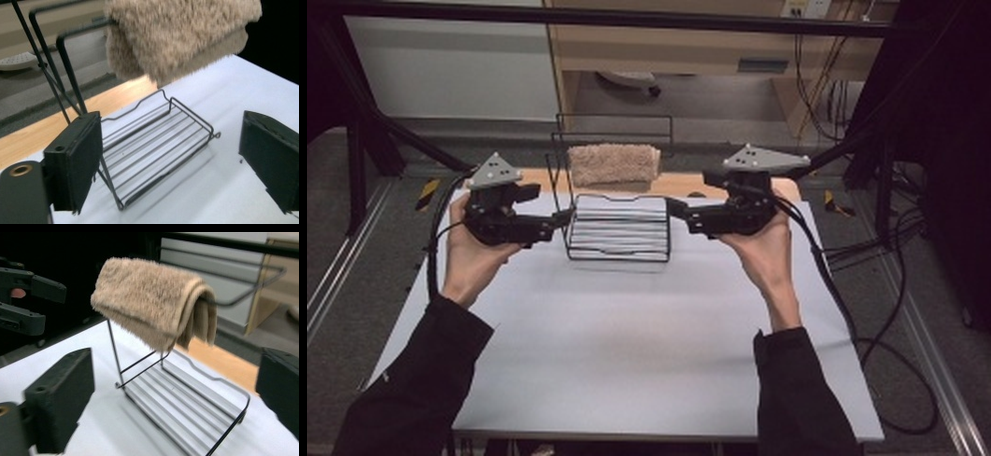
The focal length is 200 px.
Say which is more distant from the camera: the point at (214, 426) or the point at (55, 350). point at (55, 350)
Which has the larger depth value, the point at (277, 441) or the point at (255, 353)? point at (255, 353)
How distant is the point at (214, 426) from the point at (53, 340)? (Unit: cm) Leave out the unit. 158.0
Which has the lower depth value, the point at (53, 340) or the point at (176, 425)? point at (176, 425)
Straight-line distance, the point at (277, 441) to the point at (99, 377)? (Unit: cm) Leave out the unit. 36.1
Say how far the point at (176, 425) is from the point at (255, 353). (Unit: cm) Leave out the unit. 119.7
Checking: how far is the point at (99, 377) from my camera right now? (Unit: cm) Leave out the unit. 46.3
